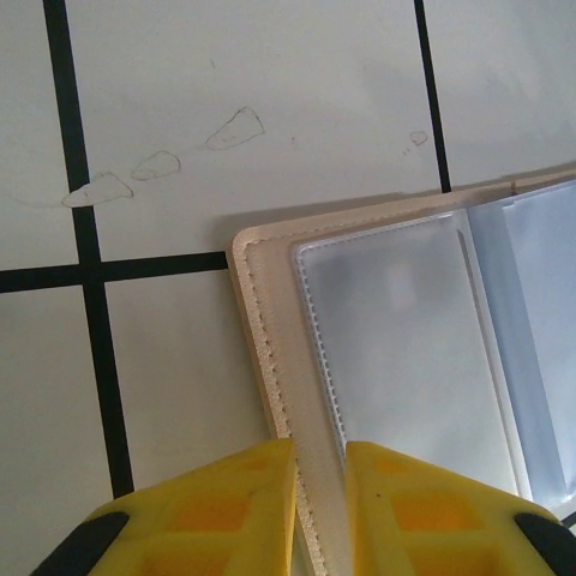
1. How far should I advance the hand so its fingertips are level with the tan folding card holder seen at (x=460, y=330)? Round it. Reply in plain English.
The tan folding card holder seen at (x=460, y=330) lies ahead of the gripper tips, along the gripper axis, by 5 centimetres.
2. What left-right shift would put the TCP in line with the tan folding card holder seen at (x=460, y=330)? Round it. Reply in plain English.
The lateral shift required before the jaws line up with the tan folding card holder seen at (x=460, y=330) is 4 centimetres right.
